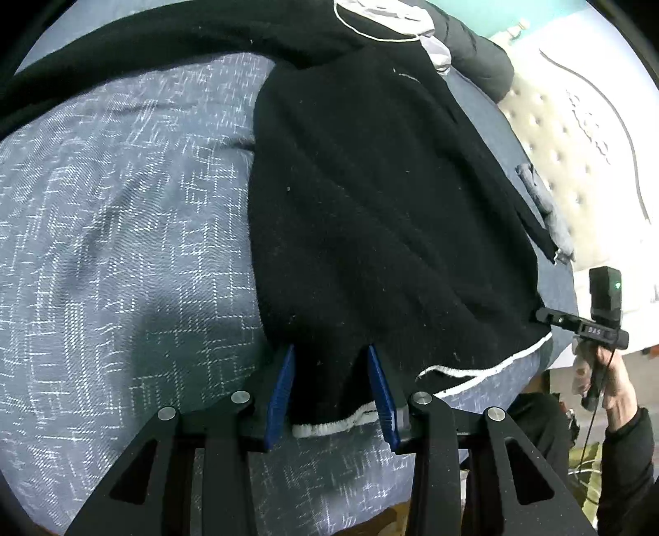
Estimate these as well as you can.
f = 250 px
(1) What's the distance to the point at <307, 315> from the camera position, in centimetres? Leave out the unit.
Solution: 11.6
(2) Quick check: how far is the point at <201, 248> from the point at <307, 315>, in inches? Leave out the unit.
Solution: 2.3
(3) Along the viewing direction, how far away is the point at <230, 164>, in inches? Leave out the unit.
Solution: 5.1
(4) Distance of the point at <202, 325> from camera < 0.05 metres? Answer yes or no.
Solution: No.
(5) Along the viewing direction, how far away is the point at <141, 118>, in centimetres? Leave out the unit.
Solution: 10.5
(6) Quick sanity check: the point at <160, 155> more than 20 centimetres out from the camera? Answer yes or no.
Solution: No.
